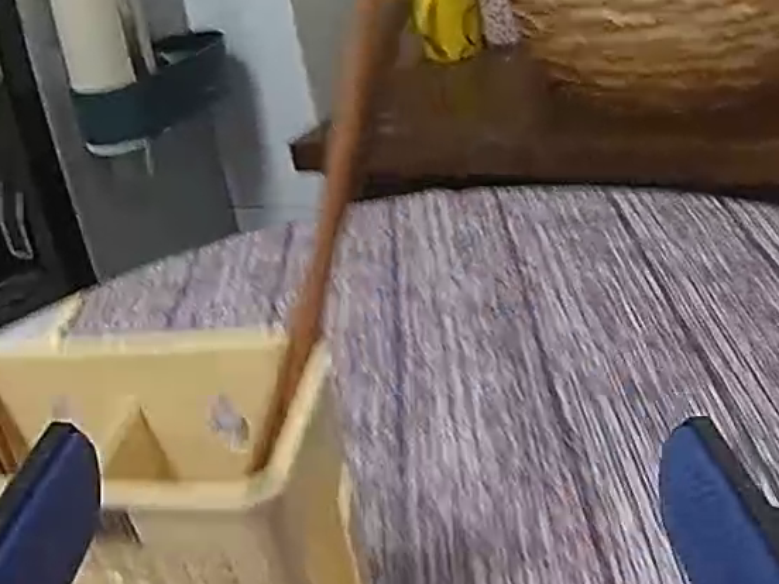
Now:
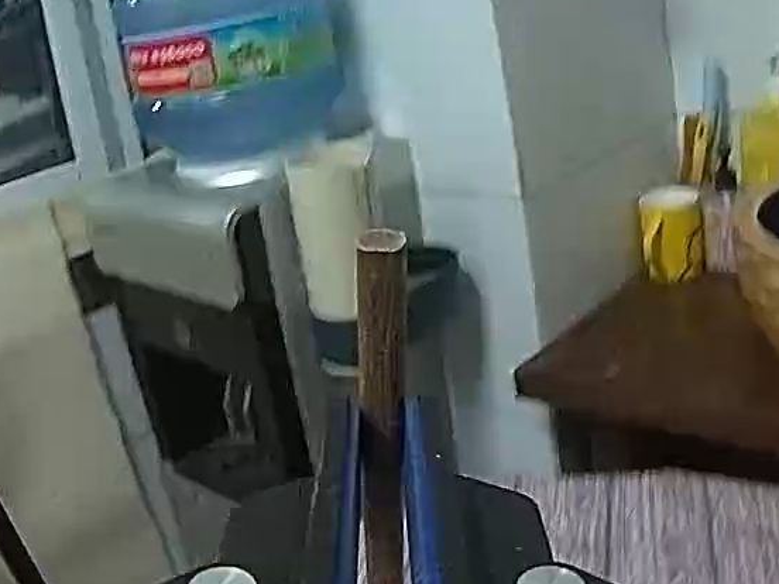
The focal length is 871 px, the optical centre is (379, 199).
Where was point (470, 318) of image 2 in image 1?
[240, 97]
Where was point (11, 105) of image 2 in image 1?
out of view
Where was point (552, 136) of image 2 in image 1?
out of view
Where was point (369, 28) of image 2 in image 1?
out of view
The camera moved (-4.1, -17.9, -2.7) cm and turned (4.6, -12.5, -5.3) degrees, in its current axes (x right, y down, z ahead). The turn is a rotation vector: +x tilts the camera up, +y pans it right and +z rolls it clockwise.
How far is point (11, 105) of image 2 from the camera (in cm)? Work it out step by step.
In image 1: out of view, so can't triangulate
Depth by eye ≈ 110.2 cm
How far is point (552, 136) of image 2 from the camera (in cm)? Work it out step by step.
In image 1: out of view, so can't triangulate
Depth by eye ≈ 100.3 cm
